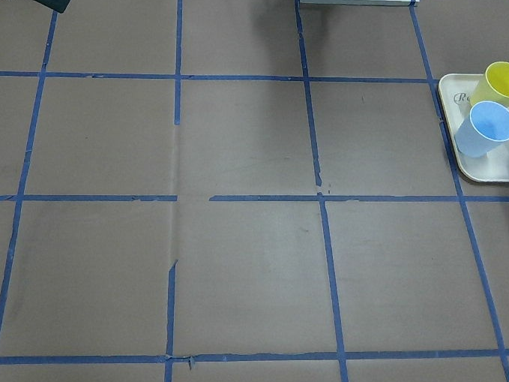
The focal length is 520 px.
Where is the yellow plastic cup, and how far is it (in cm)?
(503, 82), 94.4 cm
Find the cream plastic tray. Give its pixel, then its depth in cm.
(506, 121), 86.8 cm
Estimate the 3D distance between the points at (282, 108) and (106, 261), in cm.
40.1
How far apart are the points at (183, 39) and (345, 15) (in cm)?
33.4
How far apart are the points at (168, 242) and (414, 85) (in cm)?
54.5
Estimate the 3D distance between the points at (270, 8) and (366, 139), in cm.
33.5
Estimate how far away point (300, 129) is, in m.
0.932
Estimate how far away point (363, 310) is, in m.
0.776
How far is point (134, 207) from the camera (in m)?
0.840
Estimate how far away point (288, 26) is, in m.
1.042
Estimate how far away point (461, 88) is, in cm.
98.2
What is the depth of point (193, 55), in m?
0.994
